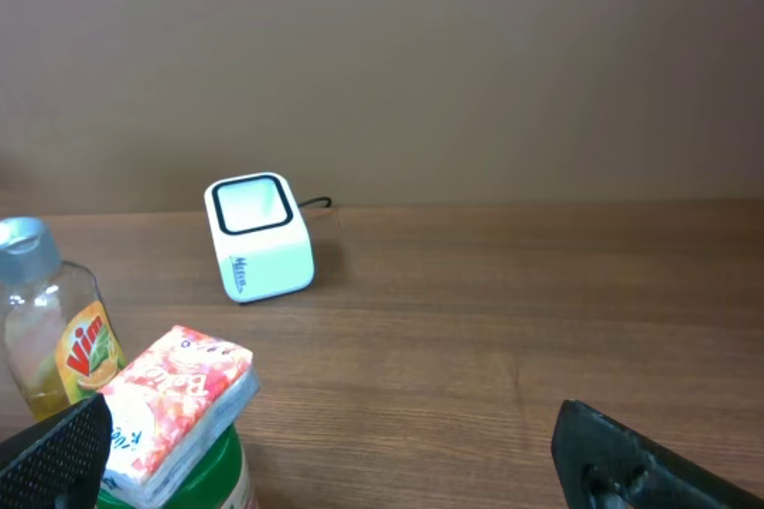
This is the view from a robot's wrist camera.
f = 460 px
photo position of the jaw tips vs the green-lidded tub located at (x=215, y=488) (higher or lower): Higher
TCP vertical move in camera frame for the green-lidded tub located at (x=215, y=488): Down
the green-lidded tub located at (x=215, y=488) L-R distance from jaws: 2in left
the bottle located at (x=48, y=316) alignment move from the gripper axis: 6in left / 2in down
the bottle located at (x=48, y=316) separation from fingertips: 8in
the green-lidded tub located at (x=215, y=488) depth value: 8in
